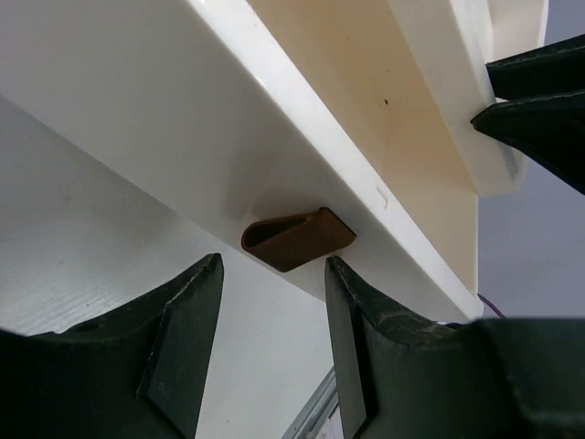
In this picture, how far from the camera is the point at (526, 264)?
716 millimetres.

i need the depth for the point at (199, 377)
113 millimetres.

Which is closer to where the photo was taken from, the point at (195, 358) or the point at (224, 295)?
The point at (195, 358).

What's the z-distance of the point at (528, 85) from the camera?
170 millimetres.

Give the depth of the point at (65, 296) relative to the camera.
242 millimetres.

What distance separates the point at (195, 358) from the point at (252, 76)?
80 millimetres.

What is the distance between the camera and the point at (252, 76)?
75 millimetres.

